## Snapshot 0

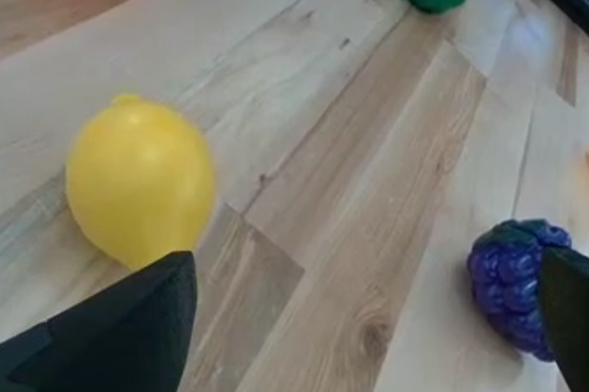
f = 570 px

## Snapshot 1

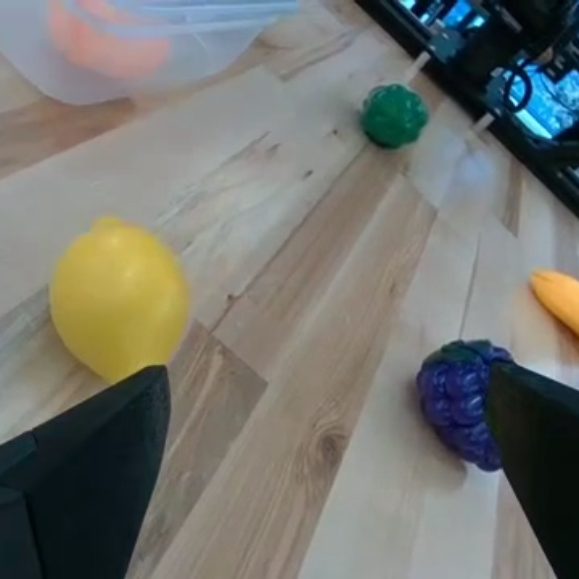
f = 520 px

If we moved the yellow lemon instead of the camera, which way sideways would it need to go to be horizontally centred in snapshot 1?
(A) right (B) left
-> (A)
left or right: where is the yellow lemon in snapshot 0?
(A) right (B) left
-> (B)
